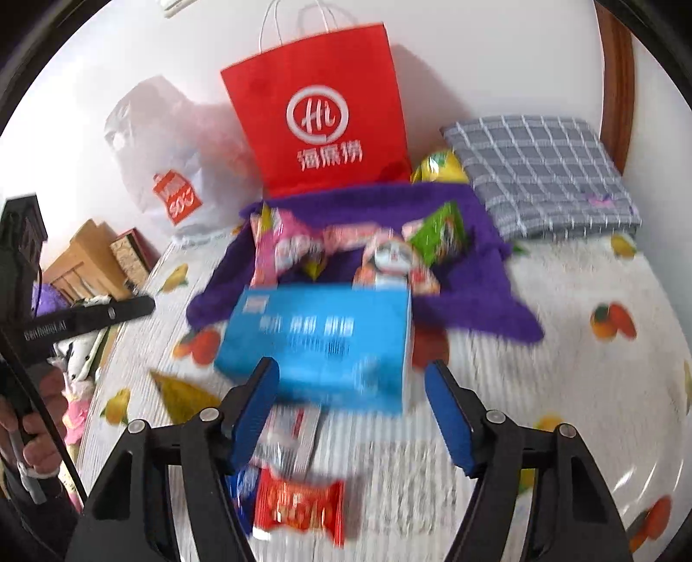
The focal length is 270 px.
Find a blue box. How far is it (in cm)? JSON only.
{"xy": [337, 342], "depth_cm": 18.2}
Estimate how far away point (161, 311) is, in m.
0.343
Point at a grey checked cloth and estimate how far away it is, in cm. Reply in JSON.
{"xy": [544, 176], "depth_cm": 29.7}
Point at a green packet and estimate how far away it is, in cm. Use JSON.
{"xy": [440, 238], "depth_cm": 24.3}
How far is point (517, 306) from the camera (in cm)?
19.8
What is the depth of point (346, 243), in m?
0.319
